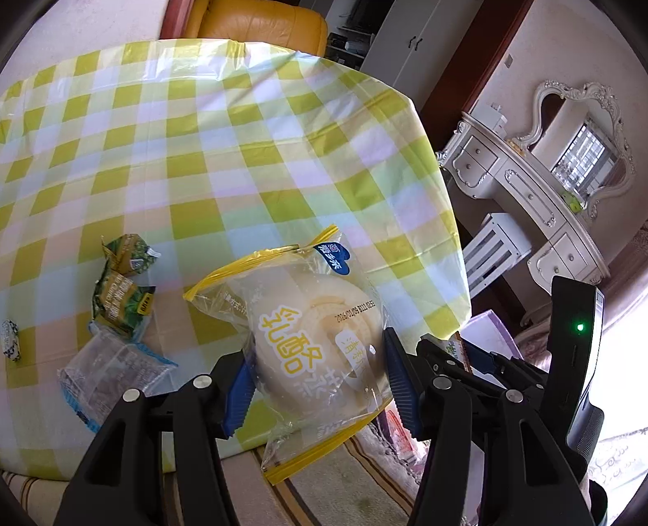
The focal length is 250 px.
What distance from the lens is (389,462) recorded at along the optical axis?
5.90 inches

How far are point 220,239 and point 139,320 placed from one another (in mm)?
116

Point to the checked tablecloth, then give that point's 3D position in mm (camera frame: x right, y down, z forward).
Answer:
(249, 162), at (-107, -145, 333)

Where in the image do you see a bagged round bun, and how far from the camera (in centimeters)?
[319, 347], 9.7 centimeters

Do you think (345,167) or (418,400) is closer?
(418,400)

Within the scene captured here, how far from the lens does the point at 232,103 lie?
379 millimetres

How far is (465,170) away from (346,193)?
1196 mm

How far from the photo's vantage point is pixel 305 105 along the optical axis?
40.6cm

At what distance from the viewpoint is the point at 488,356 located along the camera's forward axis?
0.580 feet

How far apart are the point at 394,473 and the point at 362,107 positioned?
473 mm

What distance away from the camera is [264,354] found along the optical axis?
0.094 metres

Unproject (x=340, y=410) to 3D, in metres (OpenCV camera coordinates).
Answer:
(0.007, 0.059, 0.089)

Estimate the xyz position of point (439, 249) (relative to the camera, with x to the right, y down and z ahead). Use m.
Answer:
(0.159, -0.019, 0.325)

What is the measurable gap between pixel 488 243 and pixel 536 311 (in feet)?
2.687

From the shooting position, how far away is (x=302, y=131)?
15.39 inches

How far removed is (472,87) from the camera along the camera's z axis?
3.363 feet

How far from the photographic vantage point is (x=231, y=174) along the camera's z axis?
310 millimetres

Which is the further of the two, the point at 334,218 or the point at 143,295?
the point at 334,218

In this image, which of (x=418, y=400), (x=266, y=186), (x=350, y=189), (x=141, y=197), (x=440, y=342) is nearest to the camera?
(x=418, y=400)
